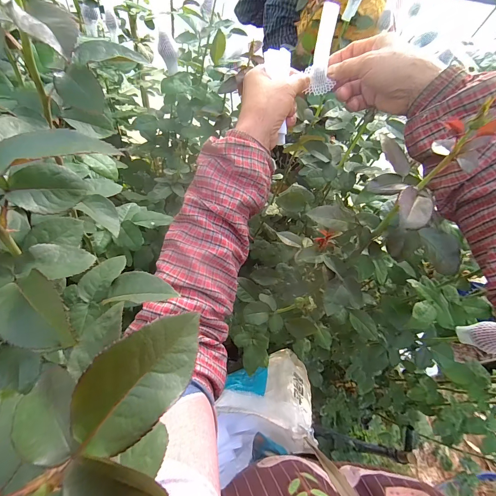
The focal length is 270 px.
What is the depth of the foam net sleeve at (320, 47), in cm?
33.8
